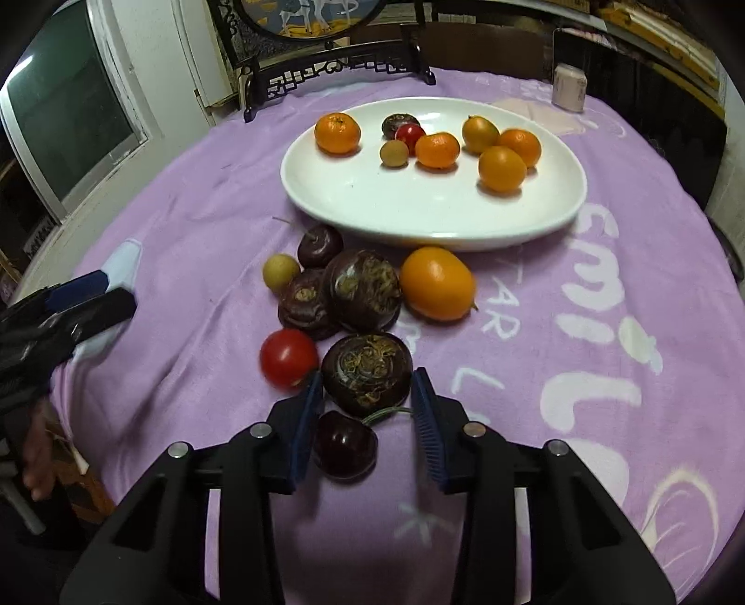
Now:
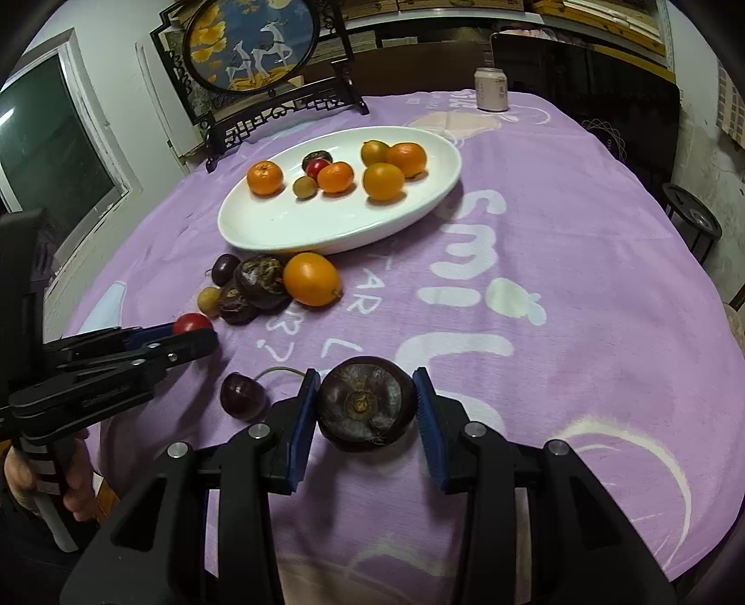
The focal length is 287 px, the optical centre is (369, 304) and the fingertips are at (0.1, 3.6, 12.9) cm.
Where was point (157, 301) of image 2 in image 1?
[187, 272]
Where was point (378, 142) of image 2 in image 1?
[484, 120]
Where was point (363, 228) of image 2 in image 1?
[506, 229]
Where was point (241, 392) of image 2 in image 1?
[348, 443]
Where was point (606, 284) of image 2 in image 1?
[696, 334]
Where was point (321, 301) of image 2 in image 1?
[451, 315]
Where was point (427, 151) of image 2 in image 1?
[541, 144]
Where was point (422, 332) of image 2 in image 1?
[564, 370]
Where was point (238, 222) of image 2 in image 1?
[309, 181]
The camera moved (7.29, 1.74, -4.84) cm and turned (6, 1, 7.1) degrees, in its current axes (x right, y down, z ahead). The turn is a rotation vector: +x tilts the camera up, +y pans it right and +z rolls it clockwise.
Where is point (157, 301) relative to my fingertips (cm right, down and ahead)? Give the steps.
Match in image 1: (187, 272)
Lens distortion: large, but it has little effect on this depth
Corrected for the turn = (187, 272) rotated by (-6, -1, -7.1) degrees = (180, 325)
Parallax in y = 325 - 301 = 24 px
Pixels from centre = 325 - 304 = 21 px
Depth = (focal length · move down - pixels from centre · move ahead) / parallax = (287 · 1.74 - 21 · (-4.84)) / 24 = (499.38 - (-101.64)) / 24 = 601.02 / 24 = 25.0 cm
Right of the camera ≈ -23.0 cm
Down from the camera ≈ -0.3 cm
Offset = (right, down, depth) - fingertips = (-23.0, -0.3, 25.0) - (0.1, 3.6, 12.9) = (-23.1, -3.9, 12.1) cm
Between the fingers? no
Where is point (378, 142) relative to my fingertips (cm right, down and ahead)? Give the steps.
Match in image 1: (484, 120)
Lens distortion: too large to triangulate
Estimated depth ≈ 26.9 cm
Right of the camera ≈ 0.9 cm
Down from the camera ≈ -17.1 cm
Offset = (right, down, depth) - fingertips = (0.9, -17.1, 26.9) - (0.1, 3.6, 12.9) = (0.8, -20.7, 14.0) cm
Between the fingers? no
